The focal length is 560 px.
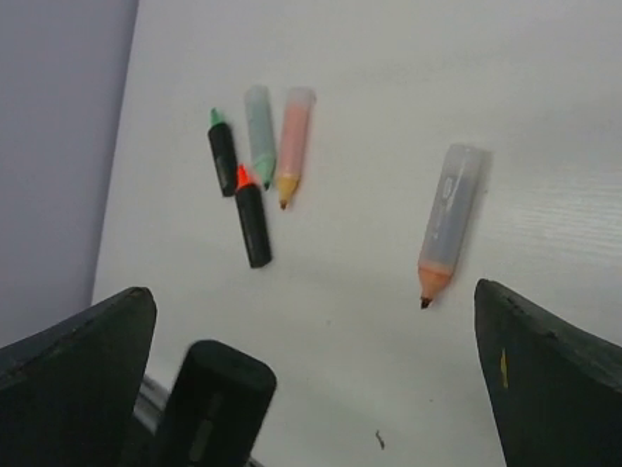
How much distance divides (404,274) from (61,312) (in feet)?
1.986

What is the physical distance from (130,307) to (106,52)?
758 millimetres

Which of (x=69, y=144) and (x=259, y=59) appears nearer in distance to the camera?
(x=259, y=59)

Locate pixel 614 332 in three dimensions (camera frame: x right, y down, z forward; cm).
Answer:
(14.7, 4.8, 26.3)

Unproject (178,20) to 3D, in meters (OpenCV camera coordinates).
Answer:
(-0.164, -0.263, 0.685)

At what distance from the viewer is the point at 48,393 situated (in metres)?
0.095

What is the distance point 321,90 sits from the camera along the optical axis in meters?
0.456

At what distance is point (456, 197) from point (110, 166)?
625mm

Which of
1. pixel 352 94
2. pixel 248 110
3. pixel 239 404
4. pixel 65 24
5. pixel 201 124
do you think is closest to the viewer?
pixel 239 404

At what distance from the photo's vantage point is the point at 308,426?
1.394 feet

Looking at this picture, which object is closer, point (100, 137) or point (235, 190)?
point (235, 190)

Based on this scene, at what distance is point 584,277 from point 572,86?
0.103 m

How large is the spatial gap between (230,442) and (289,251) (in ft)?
1.071

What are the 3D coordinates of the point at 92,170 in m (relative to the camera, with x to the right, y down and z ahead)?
(-0.312, -0.090, 0.802)

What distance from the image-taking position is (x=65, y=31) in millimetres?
757

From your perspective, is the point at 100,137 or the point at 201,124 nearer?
the point at 201,124

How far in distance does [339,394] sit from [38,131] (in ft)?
1.897

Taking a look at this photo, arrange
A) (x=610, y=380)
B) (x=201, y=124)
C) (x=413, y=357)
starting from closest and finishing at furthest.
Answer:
(x=610, y=380)
(x=413, y=357)
(x=201, y=124)

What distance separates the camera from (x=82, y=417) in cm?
10.8

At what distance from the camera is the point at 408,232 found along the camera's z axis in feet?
1.212

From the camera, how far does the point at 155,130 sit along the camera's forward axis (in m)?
0.697

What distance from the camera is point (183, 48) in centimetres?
66.2

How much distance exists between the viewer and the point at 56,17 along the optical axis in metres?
0.748
